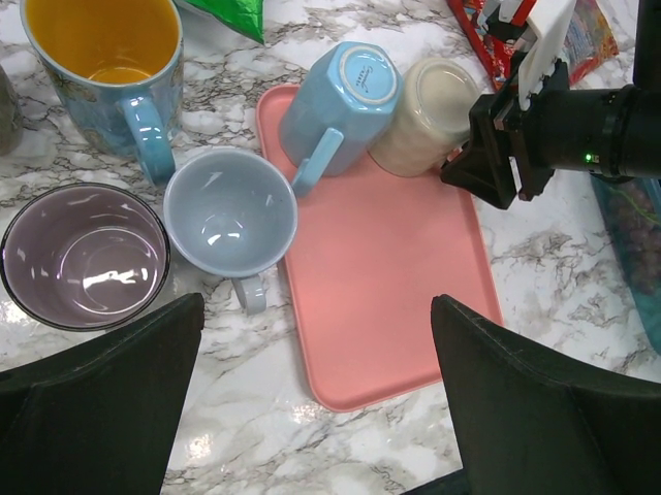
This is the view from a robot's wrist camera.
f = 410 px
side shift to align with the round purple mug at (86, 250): left 7.2 inches
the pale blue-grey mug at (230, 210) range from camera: 12.6 inches
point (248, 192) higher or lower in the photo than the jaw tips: higher
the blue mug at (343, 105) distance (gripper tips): 7.6 inches
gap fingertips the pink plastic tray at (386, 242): 10.4 inches
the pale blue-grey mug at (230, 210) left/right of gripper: left
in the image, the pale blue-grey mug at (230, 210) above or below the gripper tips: above
